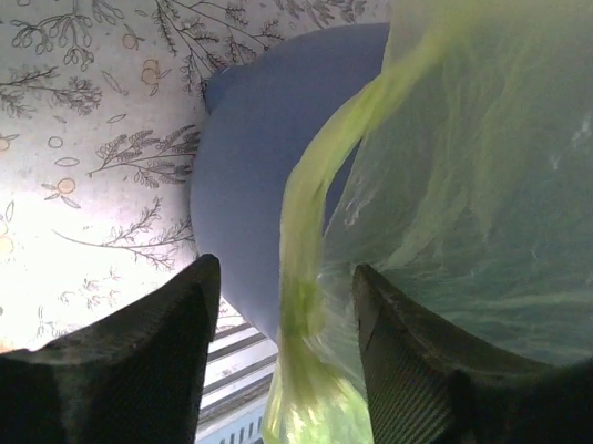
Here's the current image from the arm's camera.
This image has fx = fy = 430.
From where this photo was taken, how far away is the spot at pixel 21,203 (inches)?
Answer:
8.0 in.
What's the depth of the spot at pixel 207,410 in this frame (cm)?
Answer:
It's roughly 33.8 cm from the lens.
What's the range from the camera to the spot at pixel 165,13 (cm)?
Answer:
Maybe 22.9 cm.
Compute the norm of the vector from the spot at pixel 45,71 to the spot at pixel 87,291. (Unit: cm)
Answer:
Around 11.9 cm.
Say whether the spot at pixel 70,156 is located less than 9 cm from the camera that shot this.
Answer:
No.
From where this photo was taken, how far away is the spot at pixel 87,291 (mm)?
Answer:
Around 241 mm.
